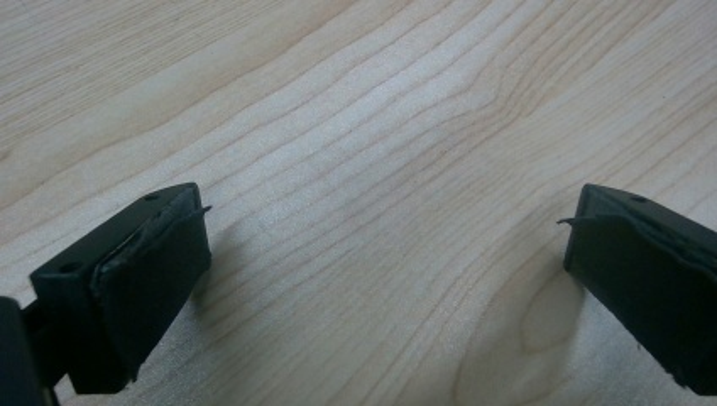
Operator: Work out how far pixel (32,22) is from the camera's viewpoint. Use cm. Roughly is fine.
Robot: Roughly 13 cm.
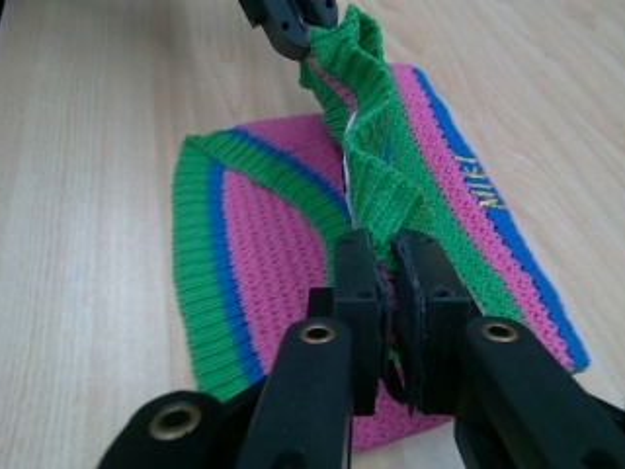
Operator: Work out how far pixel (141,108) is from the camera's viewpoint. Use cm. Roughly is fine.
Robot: Roughly 24 cm.
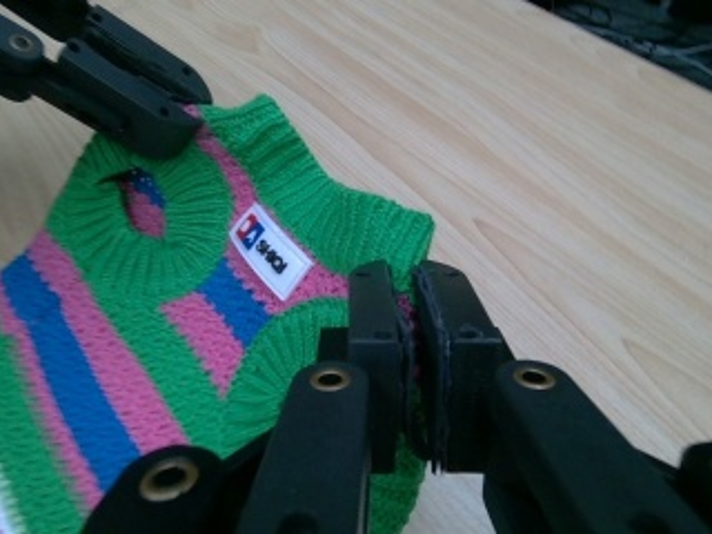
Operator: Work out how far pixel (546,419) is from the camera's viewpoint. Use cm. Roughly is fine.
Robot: Roughly 6 cm.
